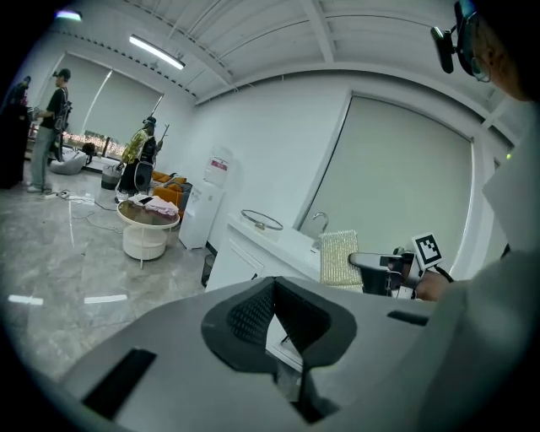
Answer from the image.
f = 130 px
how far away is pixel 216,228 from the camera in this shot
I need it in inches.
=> approx. 63.7 in
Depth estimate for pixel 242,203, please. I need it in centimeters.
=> approx. 142.0 cm
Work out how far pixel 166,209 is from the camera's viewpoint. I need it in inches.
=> approx. 42.7 in
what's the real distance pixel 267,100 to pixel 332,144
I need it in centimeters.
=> approx. 118.4 cm
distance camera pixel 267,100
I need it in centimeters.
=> approx. 144.3 cm
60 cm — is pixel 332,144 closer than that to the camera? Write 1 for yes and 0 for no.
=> 0
